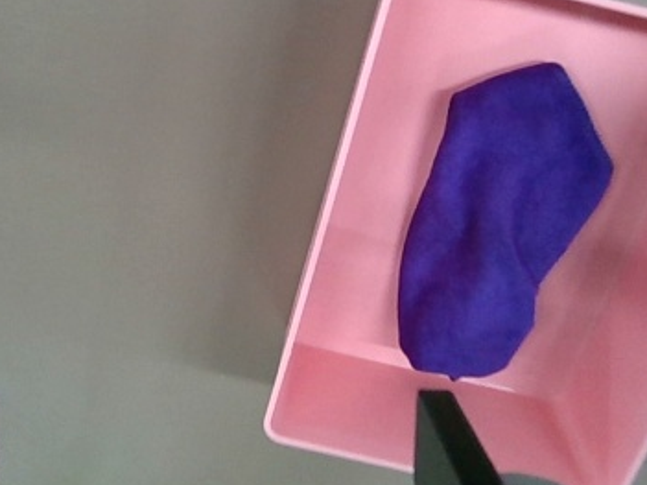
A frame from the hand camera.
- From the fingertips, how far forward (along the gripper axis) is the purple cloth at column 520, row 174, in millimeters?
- Approx. 308 mm.
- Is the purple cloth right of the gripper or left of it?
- Right.
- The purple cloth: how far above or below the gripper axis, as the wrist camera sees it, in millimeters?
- Up 4 mm.
